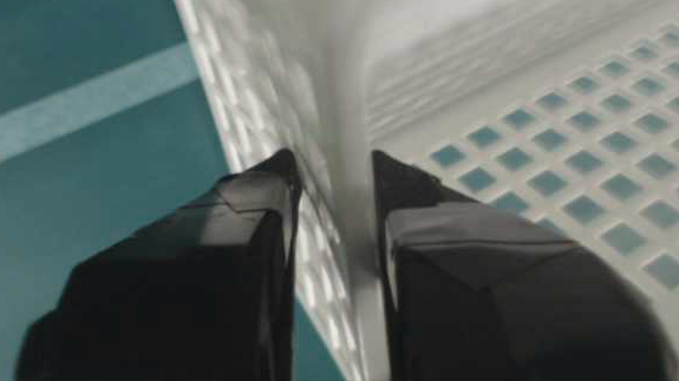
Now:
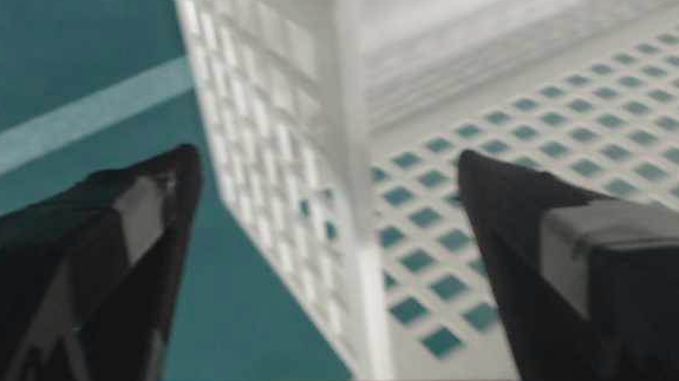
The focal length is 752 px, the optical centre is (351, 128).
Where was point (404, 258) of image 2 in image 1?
hidden
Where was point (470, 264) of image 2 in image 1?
hidden
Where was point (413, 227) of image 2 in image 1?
hidden
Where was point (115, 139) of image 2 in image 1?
[107, 135]
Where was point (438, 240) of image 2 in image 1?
hidden
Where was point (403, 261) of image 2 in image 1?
hidden
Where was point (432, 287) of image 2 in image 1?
hidden
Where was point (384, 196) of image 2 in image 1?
hidden
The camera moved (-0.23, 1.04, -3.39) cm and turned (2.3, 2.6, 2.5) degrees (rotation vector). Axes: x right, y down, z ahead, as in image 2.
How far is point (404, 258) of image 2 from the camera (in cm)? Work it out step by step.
In image 1: hidden, so can't triangulate
Estimated depth ≈ 24.4 cm
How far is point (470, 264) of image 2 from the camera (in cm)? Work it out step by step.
In image 1: hidden, so can't triangulate
Estimated depth ≈ 23.7 cm
